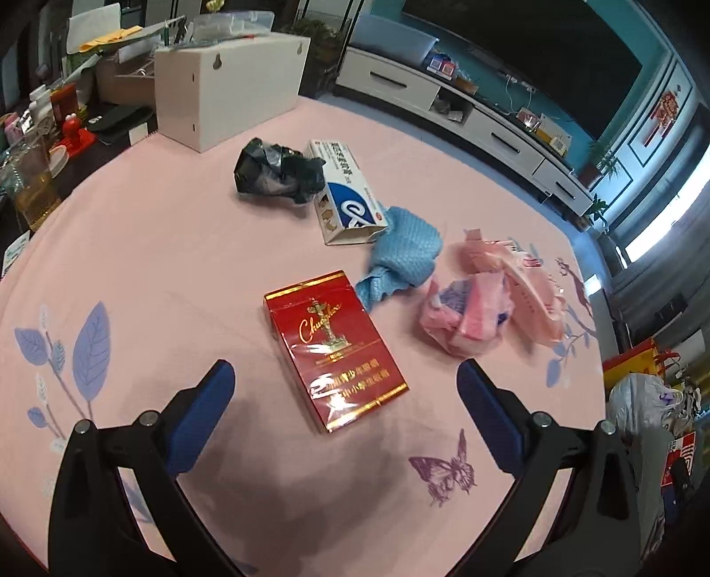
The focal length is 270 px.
How far does the flat red cigarette pack lie from the point of view of this shot, in millimeters? Answer in JSON. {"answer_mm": 153}
So is the spot at column 263, row 266 further from the camera than 370 millimetres, would you say? Answer in JSON. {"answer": false}
